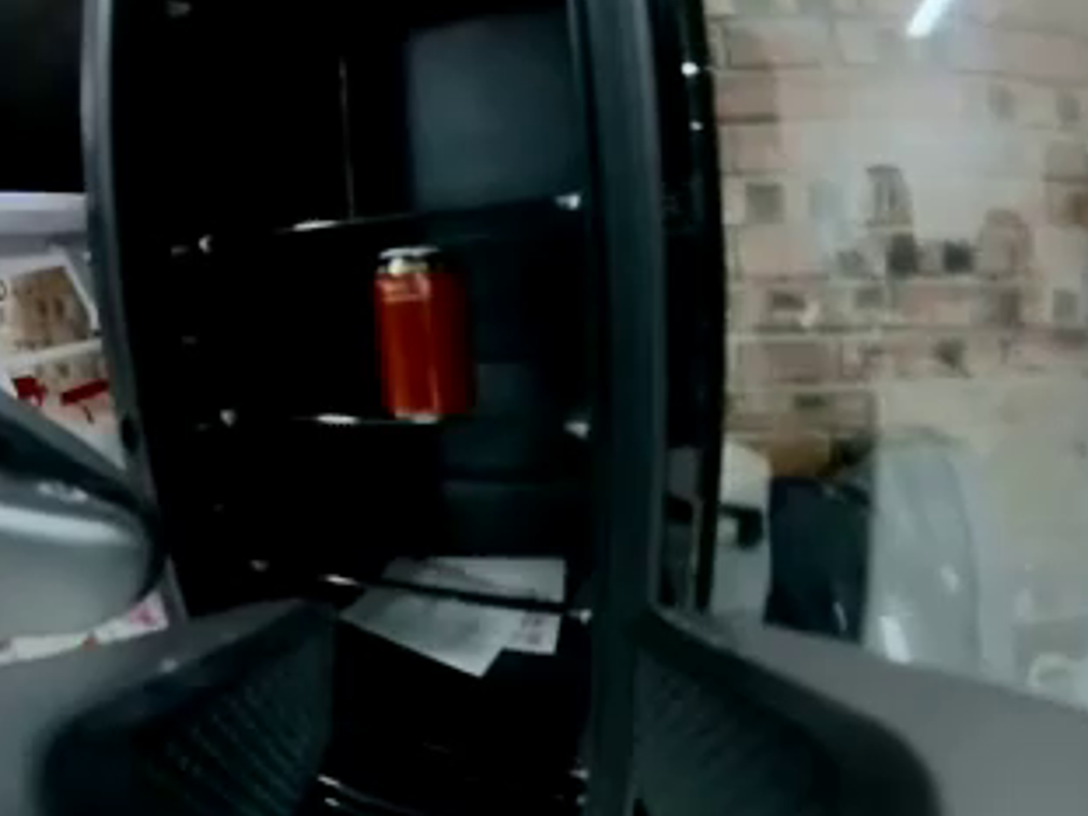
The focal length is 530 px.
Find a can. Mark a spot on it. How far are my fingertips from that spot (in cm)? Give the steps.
Where the fingertips would meet: at (440, 611), depth ≈ 10.7 cm
Can: at (418, 337), depth ≈ 34.3 cm
Ahead = object depth - fingertip depth = 34.3 - 10.7 = 23.6 cm
Right of the fingertips ≈ -2.9 cm
Down from the fingertips ≈ -7.0 cm
Straight-line distance = sqrt(ahead^2 + right^2 + down^2) = sqrt(23.6^2 + (-2.9)^2 + (-7.0)^2) = 24.8 cm
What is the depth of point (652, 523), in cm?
17.6
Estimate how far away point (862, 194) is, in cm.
49.9
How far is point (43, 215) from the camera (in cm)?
43.2
